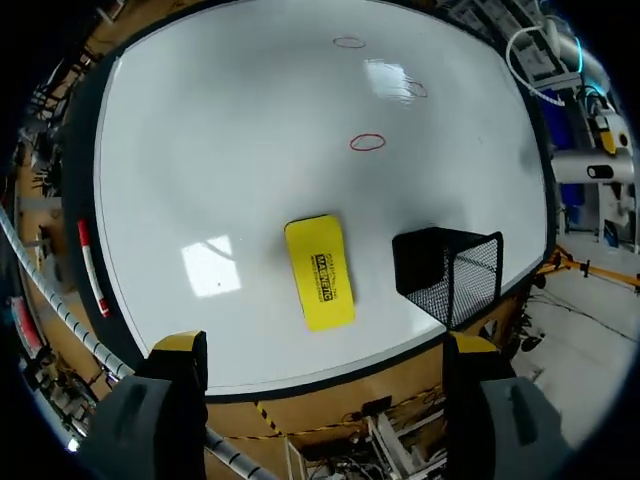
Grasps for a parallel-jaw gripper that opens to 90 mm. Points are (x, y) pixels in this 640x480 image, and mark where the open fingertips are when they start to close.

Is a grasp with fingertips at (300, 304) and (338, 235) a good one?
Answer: No

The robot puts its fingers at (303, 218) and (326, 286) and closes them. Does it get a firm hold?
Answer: No

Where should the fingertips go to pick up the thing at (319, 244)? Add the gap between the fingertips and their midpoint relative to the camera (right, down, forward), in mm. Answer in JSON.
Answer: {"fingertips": [[284, 280], [352, 264]], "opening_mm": 70, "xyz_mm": [-7, 27, 209]}

